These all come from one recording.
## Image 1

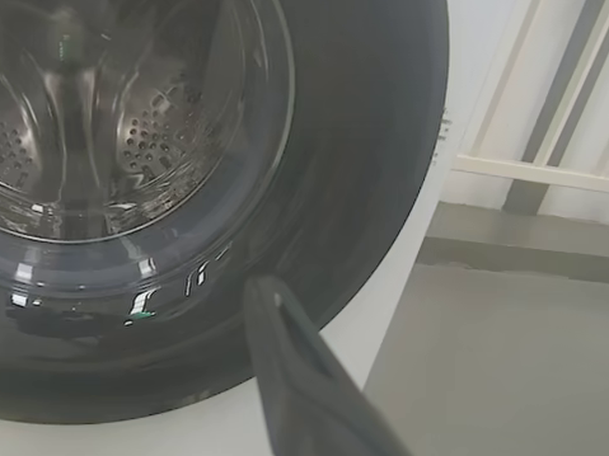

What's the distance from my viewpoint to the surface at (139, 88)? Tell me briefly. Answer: Looks like 46.1 cm.
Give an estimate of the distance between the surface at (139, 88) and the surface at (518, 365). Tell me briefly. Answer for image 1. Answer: About 102.1 cm apart.
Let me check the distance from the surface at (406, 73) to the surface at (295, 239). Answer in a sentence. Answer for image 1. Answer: My estimate is 13.7 cm.
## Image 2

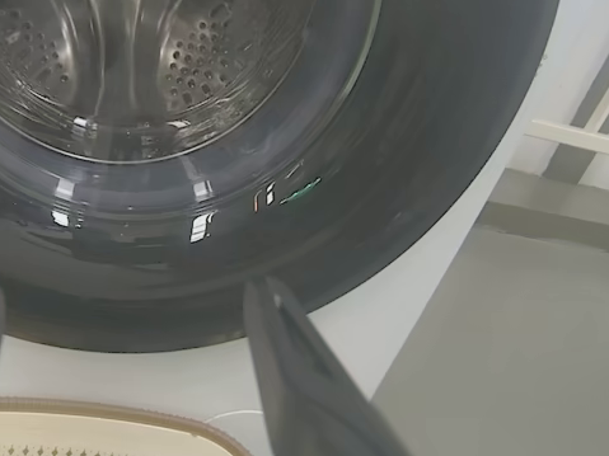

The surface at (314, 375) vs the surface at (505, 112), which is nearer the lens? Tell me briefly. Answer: Going with the surface at (314, 375).
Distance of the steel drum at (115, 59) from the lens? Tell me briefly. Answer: 43.2 cm, roughly.
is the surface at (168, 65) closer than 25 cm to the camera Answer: no
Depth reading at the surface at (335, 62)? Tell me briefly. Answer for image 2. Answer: Looks like 43.8 cm.
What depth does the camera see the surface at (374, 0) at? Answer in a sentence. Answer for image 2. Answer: I'd estimate 40.8 cm.
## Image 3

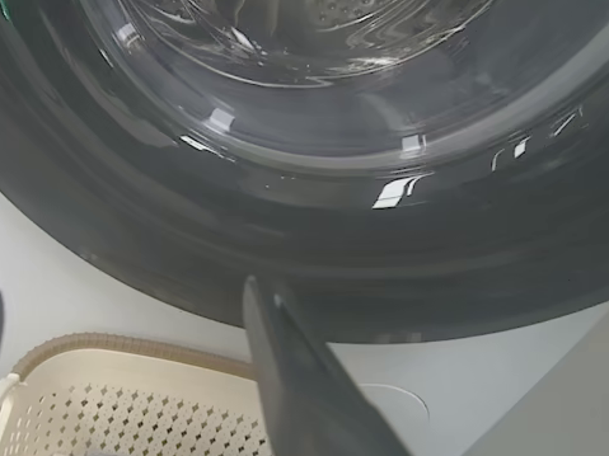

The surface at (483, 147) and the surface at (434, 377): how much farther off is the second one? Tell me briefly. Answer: Roughly 15.0 cm.
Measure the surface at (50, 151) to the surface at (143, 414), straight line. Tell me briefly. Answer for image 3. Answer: Estimated: 24.8 cm.
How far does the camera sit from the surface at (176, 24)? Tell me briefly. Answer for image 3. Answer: Approximately 38.2 cm.
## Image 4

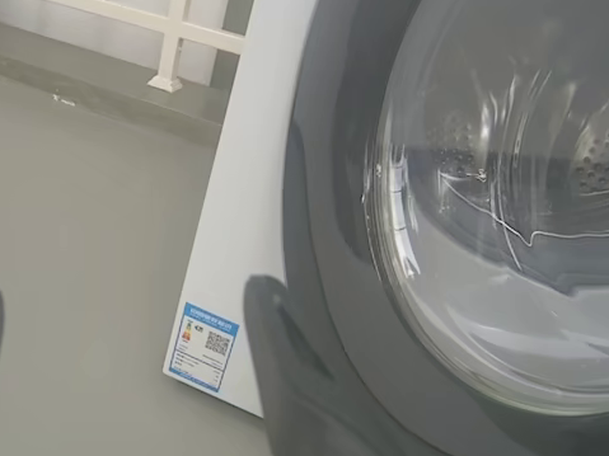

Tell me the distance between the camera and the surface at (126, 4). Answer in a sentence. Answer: The surface at (126, 4) sits about 155.6 cm away.
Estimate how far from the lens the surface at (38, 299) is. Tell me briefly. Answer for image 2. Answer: 42.1 cm from the camera.
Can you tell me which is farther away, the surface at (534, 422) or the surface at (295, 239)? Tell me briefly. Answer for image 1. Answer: Looks like the surface at (534, 422).
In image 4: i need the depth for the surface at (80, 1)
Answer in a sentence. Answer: Its depth is about 155.5 cm.
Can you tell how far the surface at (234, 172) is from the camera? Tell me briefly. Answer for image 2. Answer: 47.2 cm or so.
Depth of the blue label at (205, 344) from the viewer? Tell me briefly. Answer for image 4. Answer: Close to 73.5 cm.
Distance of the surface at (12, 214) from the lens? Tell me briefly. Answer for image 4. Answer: 102.3 cm from the camera.
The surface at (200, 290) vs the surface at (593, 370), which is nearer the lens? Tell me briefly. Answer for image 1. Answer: the surface at (200, 290)
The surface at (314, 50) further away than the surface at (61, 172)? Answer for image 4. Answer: no
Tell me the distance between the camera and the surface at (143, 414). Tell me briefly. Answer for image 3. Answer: About 49.7 cm from the camera.
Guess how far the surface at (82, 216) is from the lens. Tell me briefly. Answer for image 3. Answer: Approximately 37.6 cm.
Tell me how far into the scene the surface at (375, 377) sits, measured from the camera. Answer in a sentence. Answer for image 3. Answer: Its depth is about 54.5 cm.
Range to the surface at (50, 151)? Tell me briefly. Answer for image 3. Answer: 35.0 cm.
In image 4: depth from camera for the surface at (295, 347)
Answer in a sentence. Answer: It's roughly 9.2 cm from the lens.
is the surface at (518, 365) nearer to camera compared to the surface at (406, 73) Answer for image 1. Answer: no
